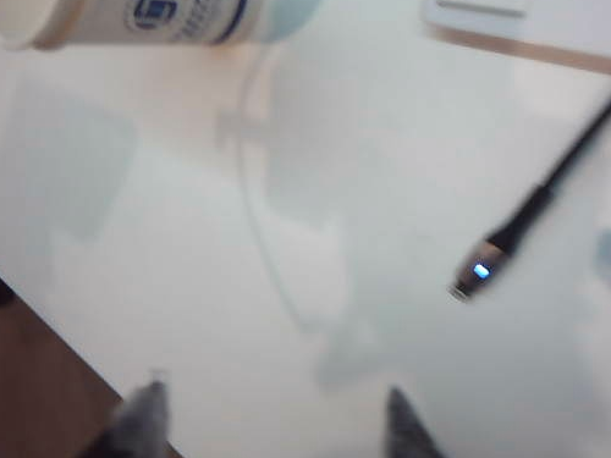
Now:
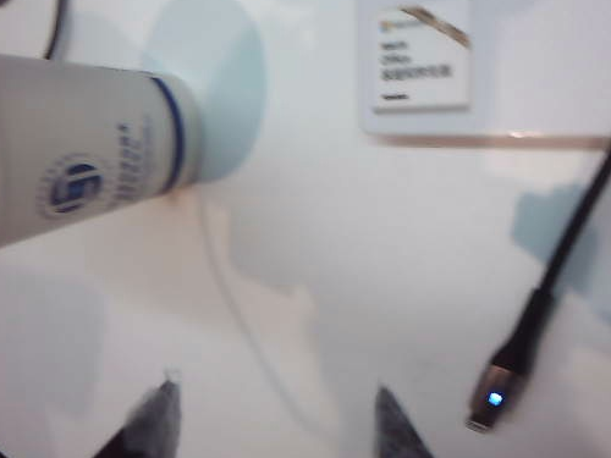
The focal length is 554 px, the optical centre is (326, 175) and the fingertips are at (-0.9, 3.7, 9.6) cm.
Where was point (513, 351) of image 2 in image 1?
[506, 234]
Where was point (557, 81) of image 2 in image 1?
[606, 6]
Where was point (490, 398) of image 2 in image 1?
[476, 269]
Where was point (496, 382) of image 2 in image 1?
[486, 256]
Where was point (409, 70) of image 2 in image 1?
out of view
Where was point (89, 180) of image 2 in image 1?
[168, 4]
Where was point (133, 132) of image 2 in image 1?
out of view
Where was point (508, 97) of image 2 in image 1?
[561, 12]
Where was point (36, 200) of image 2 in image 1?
[124, 7]
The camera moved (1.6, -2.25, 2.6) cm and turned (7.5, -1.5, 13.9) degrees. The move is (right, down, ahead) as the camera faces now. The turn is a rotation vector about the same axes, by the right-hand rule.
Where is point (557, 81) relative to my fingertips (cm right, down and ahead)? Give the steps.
Match in image 1: (606, 6)
Lens distortion: small
Corrected for the turn = (606, 6) rotated by (-7.5, 1.5, -13.9) degrees = (574, 19)
Disparity in y = 19 - 81 = -62 px
Pixels from centre = 19 - 175 = -156 px
Depth = (focal length · move down - pixels from centre · move ahead) / disparity = (554 · (-2.25) - (-156) · 2.6) / (-62) = (-1246.5 - (-405.6)) / (-62) = -840.9 / (-62) = 13.6 cm
Right of the camera = (x - centre x) · depth / focal length = (557 - 326) · 13.6 / 554 = 5.7 cm
Down from the camera = (y - centre y) · depth / focal length = (81 - 175) · 13.6 / 554 = -2.3 cm
Offset = (right, down, depth) - fingertips = (5.7, -2.3, 13.6) - (-0.9, 3.7, 9.6) = (6.6, -6.0, 4.0) cm
Between the fingers? no
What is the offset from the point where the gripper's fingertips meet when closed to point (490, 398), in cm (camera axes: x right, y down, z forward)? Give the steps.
Match in image 1: (476, 269)
Lens distortion: small
Corrected for the turn = (476, 269) rotated by (-7.5, 1.5, -13.9) degrees = (524, 303)
Disparity in y = 303 - 398 = -95 px
Pixels from centre = 303 - 175 = 128 px
Depth = (focal length · move down - pixels from centre · move ahead) / disparity = (554 · (-2.25) - 128 · 2.6) / (-95) = (-1246.5 - 332.8) / (-95) = -1579.3 / (-95) = 16.6 cm
Right of the camera = (x - centre x) · depth / focal length = (490 - 326) · 16.6 / 554 = 4.9 cm
Down from the camera = (y - centre y) · depth / focal length = (398 - 175) · 16.6 / 554 = 6.7 cm
Offset = (right, down, depth) - fingertips = (4.9, 6.7, 16.6) - (-0.9, 3.7, 9.6) = (5.8, 3.0, 7.0) cm
Between the fingers? no
